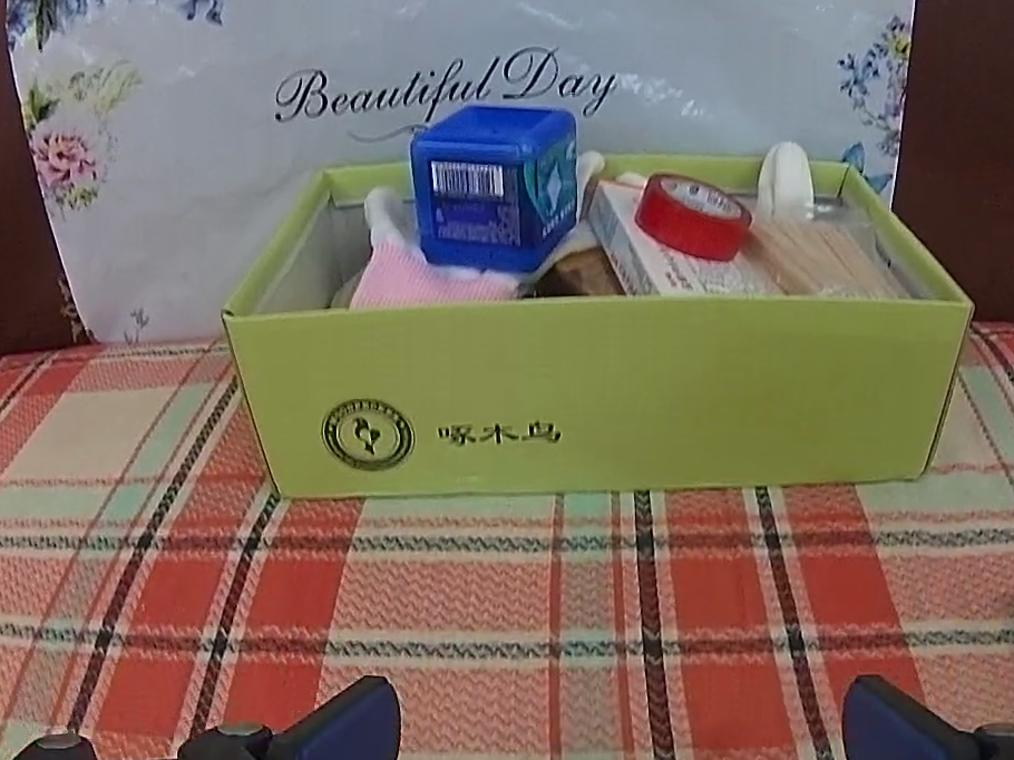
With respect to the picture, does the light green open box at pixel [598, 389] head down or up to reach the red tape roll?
up
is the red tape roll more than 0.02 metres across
yes
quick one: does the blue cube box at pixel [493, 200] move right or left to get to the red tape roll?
right
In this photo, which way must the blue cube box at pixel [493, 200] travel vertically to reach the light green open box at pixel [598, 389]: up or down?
down
